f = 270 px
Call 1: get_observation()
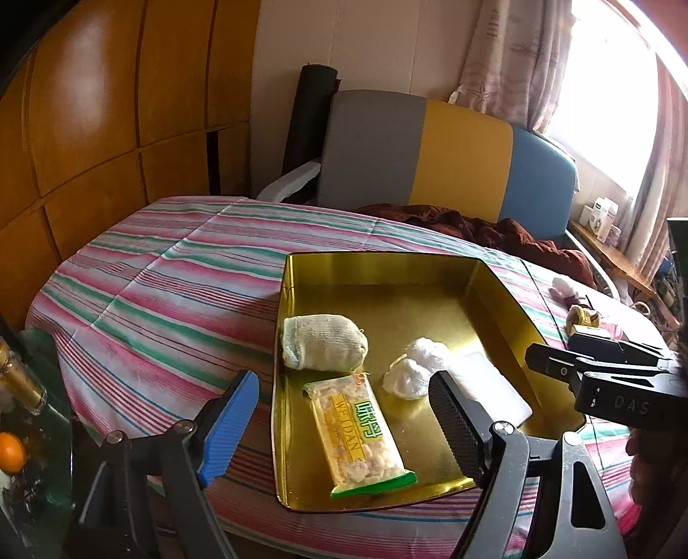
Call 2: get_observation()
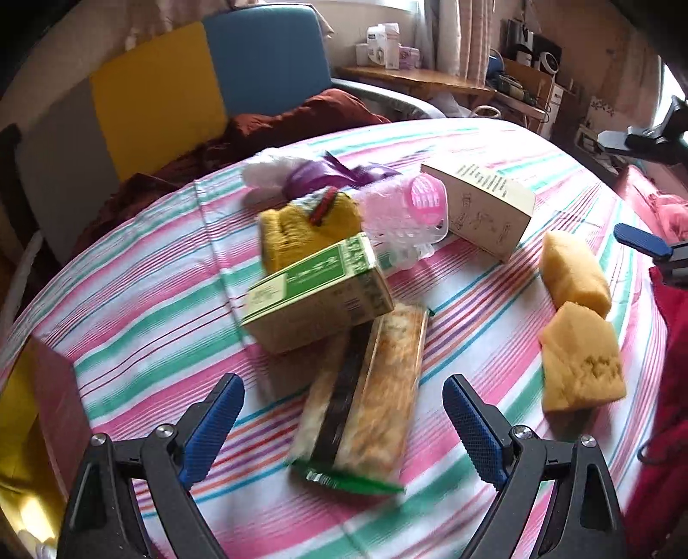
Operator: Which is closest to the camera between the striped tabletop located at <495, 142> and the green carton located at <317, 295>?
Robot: the green carton
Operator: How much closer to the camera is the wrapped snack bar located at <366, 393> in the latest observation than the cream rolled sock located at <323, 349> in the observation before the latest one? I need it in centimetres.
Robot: 11.1 cm
